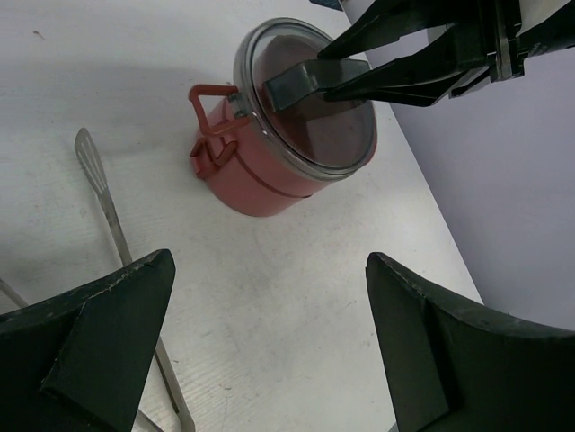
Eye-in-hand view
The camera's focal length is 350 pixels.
How far is the spot at pixel [264, 87] from where the picture was taken? Answer in millimeters. Roughly is fine. 260
closer to camera: the spot at pixel [162, 110] or the spot at pixel [422, 240]? spot at pixel [162, 110]
Distance between the spot at pixel [439, 154] and the spot at pixel [422, 240] please
Answer in millimeters. Roughly is fine. 211
Let me know the depth of the spot at pixel [422, 226]. Answer in millimeters. Roughly is fine. 635
Which object lies further away from the lens, the spot at pixel [439, 154] or the spot at pixel [341, 120]? spot at pixel [439, 154]
